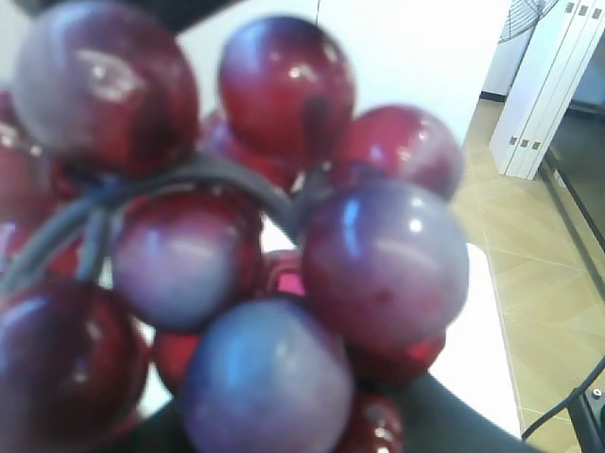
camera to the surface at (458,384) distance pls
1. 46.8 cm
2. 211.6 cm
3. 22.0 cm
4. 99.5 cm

1

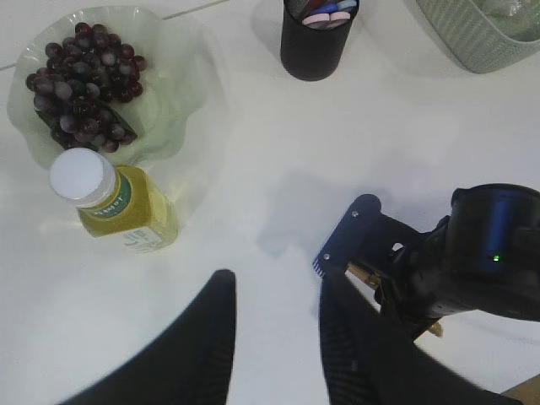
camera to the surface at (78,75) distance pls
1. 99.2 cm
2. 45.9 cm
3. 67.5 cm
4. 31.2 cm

2

